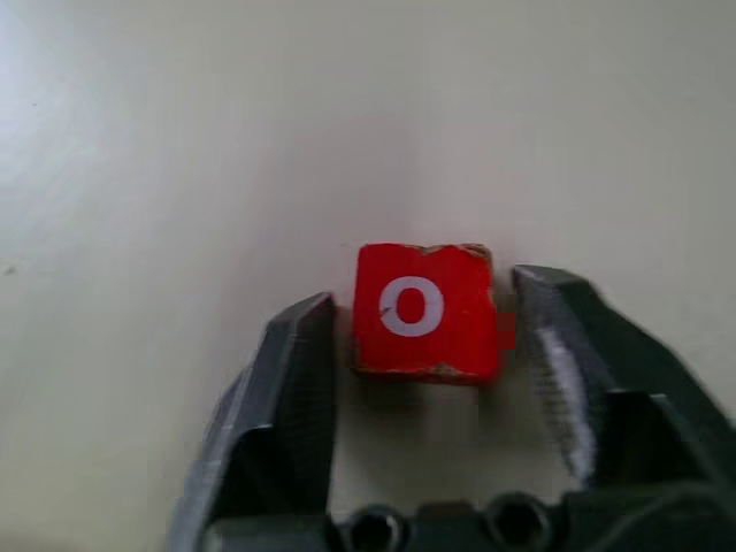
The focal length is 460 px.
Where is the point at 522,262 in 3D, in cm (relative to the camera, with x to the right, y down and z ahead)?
(4.0, -0.3, 11.4)

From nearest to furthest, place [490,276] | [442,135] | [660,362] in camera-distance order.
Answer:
[660,362] → [490,276] → [442,135]

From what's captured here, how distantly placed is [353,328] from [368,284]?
1.0 cm

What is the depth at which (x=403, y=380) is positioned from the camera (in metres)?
0.107

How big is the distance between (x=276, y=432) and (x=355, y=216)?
68 millimetres

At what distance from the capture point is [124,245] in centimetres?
12.3

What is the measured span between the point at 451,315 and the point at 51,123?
0.445 ft

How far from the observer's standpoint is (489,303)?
0.096m

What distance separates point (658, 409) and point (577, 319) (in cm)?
1.7

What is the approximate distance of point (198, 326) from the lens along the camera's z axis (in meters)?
0.112

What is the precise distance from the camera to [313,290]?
115 mm

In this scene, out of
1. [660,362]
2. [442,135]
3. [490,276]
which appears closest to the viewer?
[660,362]

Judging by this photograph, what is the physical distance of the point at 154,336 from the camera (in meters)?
0.112

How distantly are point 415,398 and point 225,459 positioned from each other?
0.176 feet

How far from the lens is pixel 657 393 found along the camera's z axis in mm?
62

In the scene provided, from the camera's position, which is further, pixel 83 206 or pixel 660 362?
pixel 83 206

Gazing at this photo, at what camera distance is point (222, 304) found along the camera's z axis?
0.114 m

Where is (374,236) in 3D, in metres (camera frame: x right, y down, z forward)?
(0.003, -0.010, 0.119)

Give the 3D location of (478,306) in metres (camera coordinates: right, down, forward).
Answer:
(0.025, 0.006, 0.096)

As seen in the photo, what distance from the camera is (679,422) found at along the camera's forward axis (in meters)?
0.060
